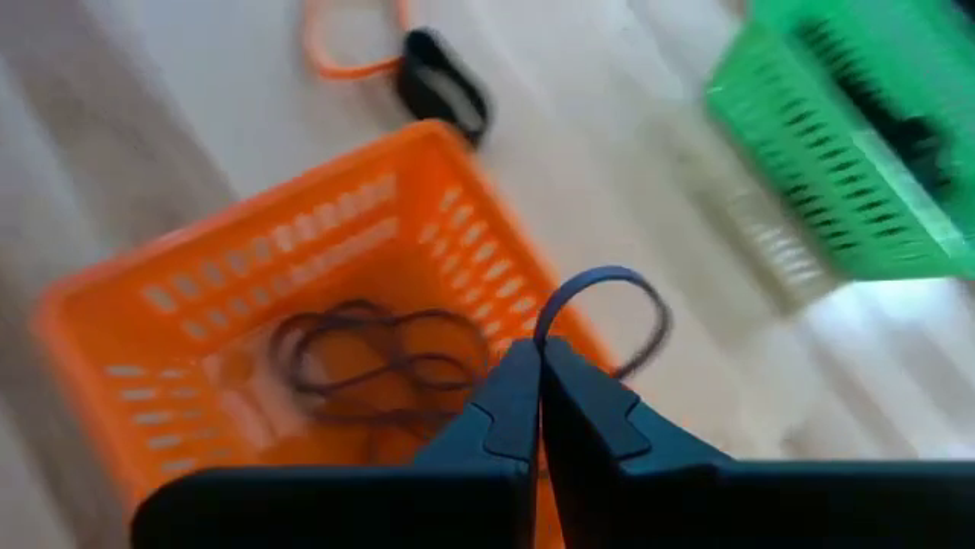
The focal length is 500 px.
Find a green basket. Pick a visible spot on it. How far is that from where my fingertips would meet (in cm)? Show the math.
Where the fingertips would meet: pixel (545, 359), depth ≈ 10.9 cm
Green basket: pixel (888, 234), depth ≈ 21.6 cm
Ahead = object depth − fingertip depth = 21.6 − 10.9 = 10.7 cm
Right of the fingertips ≈ 16.2 cm
Down from the fingertips ≈ -3.6 cm
Total distance = √(ahead² + right² + down²) = √(10.7² + 16.2² + (-3.6)²) = 19.7 cm
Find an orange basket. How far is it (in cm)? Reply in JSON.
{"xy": [387, 229], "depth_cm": 17.8}
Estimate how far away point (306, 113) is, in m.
0.201
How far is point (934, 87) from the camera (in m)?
0.257
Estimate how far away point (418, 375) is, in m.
0.177
